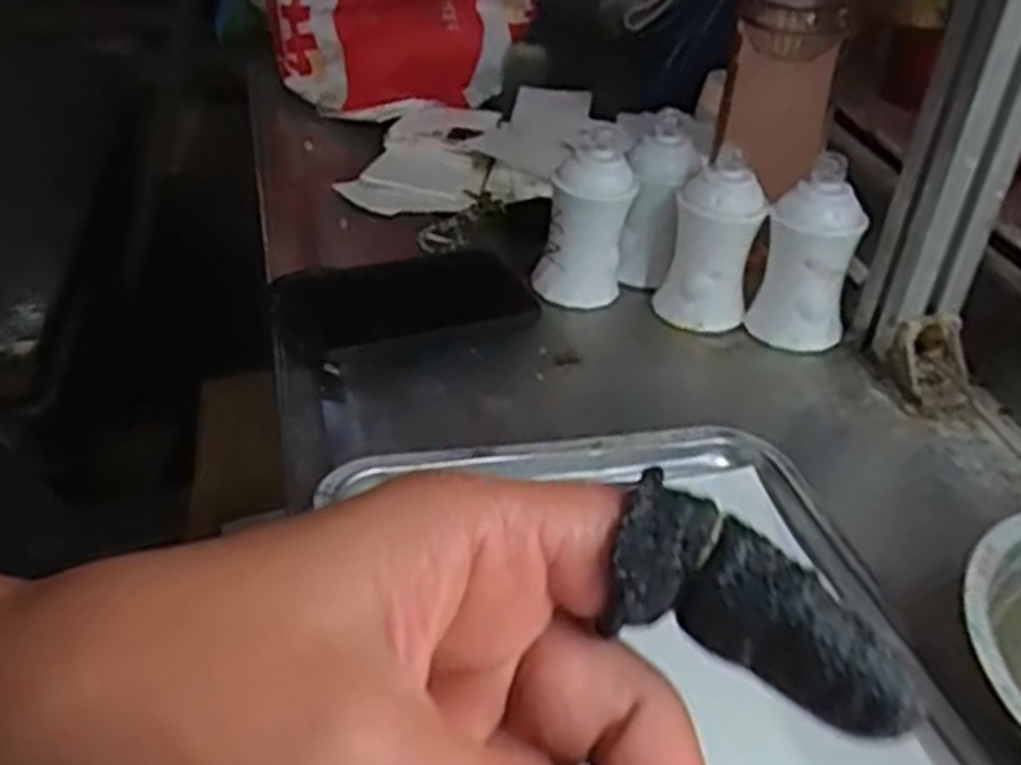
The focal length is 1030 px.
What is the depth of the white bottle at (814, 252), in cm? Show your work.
Edge pixels: (834, 151), (785, 351)
Real size ≈ 13.0 cm
Size in pixels = sqrt((834 - 785)^2 + (351 - 151)^2) = 206 px
Distance from the camera = focal length * real size / size in pixels = 1030 * 13.0 / 206 = 65.0 cm
